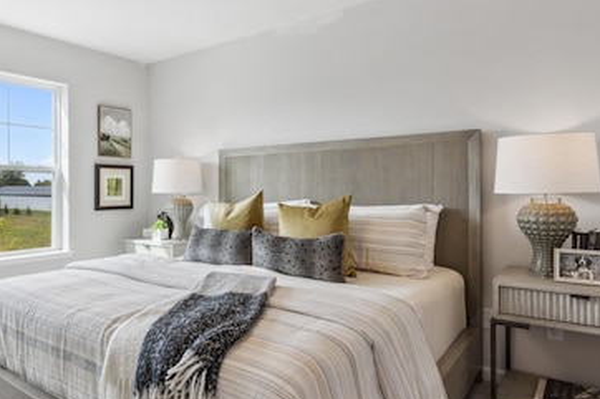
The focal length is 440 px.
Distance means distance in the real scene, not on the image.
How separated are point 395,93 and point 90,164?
109 inches

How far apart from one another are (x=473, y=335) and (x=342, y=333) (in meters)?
1.52

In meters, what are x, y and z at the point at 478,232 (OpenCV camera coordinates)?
(1.04, 0.20, 2.85)

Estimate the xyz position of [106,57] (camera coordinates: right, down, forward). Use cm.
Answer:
(-189, -139, 407)

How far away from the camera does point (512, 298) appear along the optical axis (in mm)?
2434

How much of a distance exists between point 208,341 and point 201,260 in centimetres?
146

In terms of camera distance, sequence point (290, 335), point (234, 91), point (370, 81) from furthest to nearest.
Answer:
point (234, 91), point (370, 81), point (290, 335)

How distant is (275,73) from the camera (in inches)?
144

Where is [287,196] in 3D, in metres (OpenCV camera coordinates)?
(-0.12, -0.03, 3.51)

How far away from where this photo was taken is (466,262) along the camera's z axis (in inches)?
113

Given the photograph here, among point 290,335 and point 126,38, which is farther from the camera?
point 126,38

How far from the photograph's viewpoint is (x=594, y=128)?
2.63 m

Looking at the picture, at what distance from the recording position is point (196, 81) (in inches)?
163

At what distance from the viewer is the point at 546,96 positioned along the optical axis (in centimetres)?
274

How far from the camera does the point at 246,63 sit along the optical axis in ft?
12.5

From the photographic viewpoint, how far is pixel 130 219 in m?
4.34

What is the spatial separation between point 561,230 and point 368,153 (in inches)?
47.9

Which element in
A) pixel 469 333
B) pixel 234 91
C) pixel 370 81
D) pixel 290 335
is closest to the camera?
pixel 290 335

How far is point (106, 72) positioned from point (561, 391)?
4198 millimetres

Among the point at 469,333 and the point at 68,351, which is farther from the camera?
the point at 469,333

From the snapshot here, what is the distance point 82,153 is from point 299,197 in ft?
6.85

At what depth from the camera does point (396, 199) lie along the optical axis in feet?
10.2

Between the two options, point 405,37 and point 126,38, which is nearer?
point 405,37
